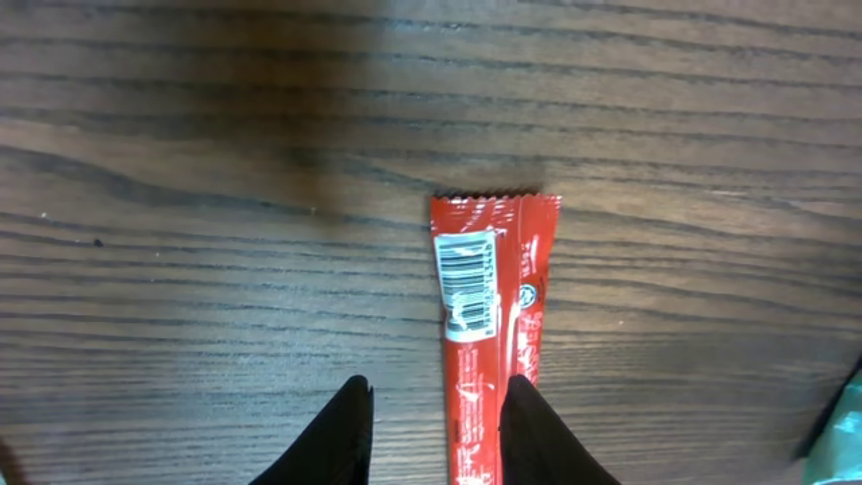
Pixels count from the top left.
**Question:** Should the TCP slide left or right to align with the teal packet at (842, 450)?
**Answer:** Right.

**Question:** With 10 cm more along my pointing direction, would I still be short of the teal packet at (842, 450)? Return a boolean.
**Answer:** False

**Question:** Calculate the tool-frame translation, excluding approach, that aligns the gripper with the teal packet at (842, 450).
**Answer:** 18.3 cm right, 9.5 cm down.

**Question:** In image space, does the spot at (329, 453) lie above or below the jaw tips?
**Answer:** Below.

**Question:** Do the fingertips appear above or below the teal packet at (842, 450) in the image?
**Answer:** Above.

